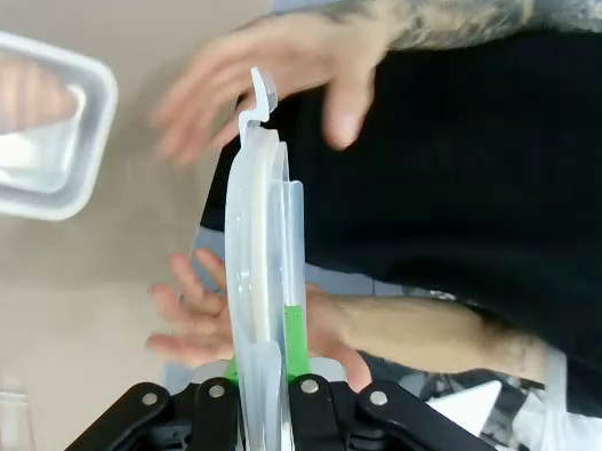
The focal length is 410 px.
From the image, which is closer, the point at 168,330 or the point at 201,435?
the point at 201,435

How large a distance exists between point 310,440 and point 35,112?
29.1 cm

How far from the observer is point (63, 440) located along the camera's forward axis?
36.6cm

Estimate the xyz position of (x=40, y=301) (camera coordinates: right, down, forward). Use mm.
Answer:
(-247, 70, 336)

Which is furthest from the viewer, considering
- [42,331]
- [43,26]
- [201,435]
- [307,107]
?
[307,107]

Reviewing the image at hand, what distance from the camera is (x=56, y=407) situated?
357 millimetres

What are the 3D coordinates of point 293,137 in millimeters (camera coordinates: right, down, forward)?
(-10, -110, 510)

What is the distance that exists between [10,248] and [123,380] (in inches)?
7.42

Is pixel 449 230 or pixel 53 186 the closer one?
pixel 53 186

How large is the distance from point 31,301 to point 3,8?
275mm

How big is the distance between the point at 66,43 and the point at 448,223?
38.9cm

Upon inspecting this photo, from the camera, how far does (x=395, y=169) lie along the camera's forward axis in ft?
1.346

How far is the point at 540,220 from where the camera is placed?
0.312 metres

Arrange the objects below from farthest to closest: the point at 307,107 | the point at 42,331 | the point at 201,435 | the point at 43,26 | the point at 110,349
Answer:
1. the point at 307,107
2. the point at 110,349
3. the point at 42,331
4. the point at 43,26
5. the point at 201,435

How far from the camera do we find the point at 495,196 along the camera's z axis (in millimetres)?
339

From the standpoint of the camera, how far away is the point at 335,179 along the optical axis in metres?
0.469

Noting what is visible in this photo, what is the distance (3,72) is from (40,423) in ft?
1.145

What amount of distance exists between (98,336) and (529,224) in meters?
0.420

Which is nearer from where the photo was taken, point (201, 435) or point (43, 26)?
point (201, 435)

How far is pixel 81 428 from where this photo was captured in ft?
1.240

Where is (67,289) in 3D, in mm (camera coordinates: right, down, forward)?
(-223, 59, 351)

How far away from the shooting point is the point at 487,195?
1.130 ft

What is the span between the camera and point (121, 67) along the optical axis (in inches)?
13.47
